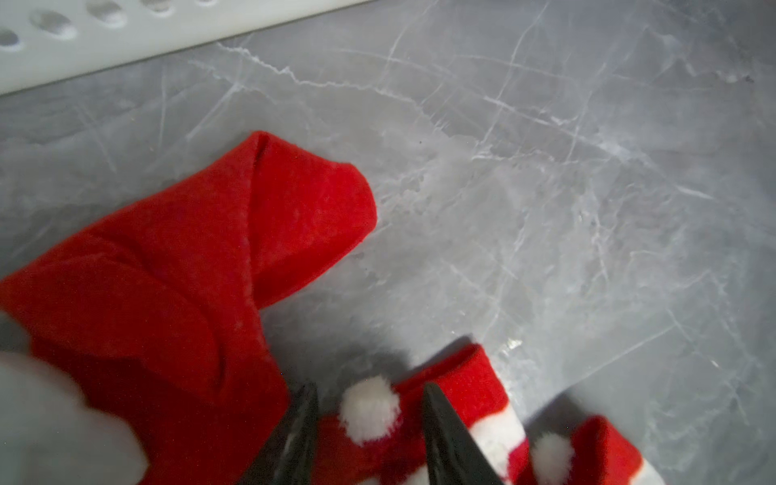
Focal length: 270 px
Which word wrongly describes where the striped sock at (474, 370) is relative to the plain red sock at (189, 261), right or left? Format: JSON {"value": "left"}
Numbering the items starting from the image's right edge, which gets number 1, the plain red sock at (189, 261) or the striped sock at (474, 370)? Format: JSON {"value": "the striped sock"}
